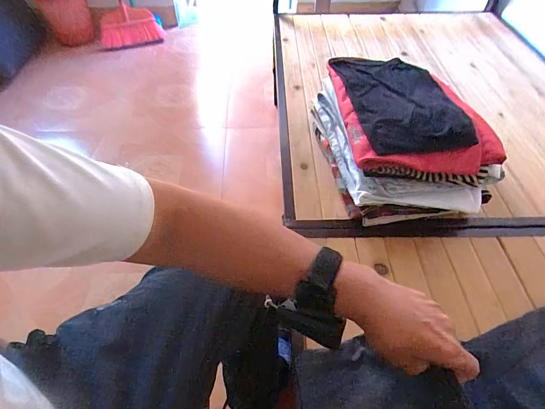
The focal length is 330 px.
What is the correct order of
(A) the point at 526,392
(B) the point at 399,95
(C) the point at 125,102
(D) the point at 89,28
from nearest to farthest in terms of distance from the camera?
1. (A) the point at 526,392
2. (B) the point at 399,95
3. (C) the point at 125,102
4. (D) the point at 89,28

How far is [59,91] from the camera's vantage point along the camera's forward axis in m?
1.571

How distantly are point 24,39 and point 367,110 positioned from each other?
1870 mm

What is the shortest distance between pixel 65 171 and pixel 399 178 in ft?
1.507

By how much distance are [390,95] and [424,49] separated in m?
0.727

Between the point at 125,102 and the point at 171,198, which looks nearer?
the point at 171,198

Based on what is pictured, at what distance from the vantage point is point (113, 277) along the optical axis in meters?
0.940

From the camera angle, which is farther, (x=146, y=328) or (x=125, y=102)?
(x=125, y=102)

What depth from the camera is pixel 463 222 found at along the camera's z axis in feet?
1.981

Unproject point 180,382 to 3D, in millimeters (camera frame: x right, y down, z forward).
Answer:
(-124, 241, 452)

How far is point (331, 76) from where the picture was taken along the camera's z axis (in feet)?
2.246

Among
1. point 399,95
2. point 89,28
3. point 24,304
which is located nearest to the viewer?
point 399,95

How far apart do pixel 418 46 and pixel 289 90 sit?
1.810ft

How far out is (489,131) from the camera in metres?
0.535

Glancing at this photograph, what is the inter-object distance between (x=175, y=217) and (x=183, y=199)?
0.065 feet

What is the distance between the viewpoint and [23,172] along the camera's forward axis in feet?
0.730

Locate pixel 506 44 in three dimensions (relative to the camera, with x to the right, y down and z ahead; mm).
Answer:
(774, -528, 1103)

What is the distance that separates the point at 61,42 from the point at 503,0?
2099 mm

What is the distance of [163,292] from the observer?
17.70 inches

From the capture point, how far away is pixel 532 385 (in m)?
0.415

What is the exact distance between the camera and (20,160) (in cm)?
22.3

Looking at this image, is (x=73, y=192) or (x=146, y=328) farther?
(x=146, y=328)

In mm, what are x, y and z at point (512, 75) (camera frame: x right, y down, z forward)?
(691, -370, 963)
